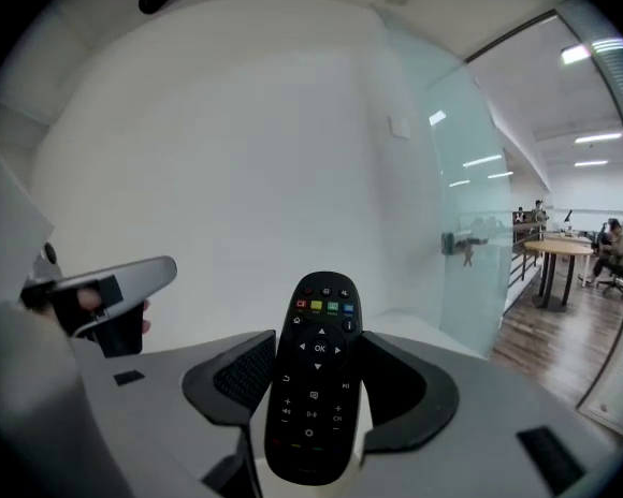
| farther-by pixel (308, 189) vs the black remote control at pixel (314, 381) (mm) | 376 |
